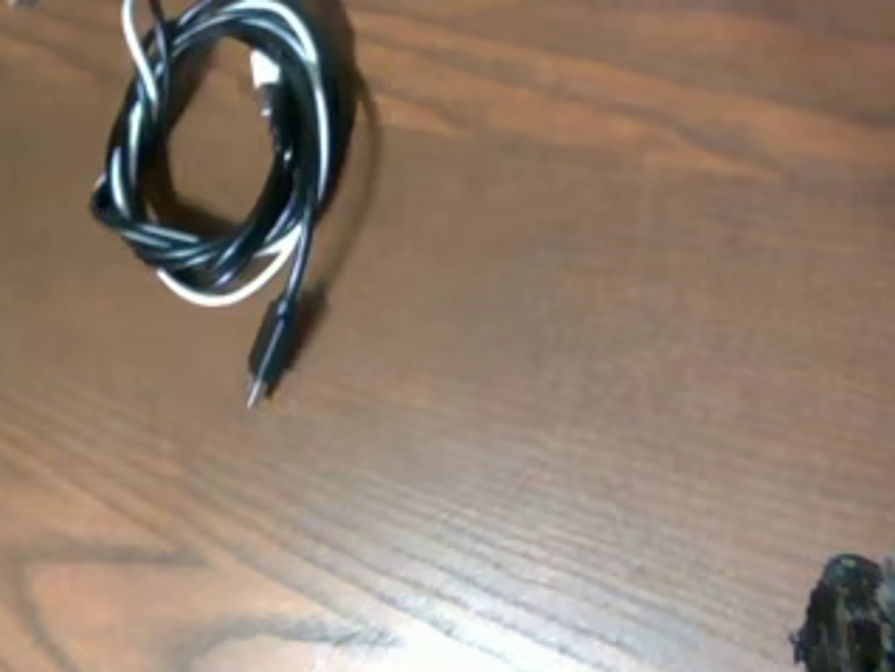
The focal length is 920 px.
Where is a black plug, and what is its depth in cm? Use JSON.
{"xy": [274, 347], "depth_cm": 34.1}
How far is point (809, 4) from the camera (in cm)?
27.7
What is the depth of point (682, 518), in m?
0.28
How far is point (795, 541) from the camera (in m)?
0.26
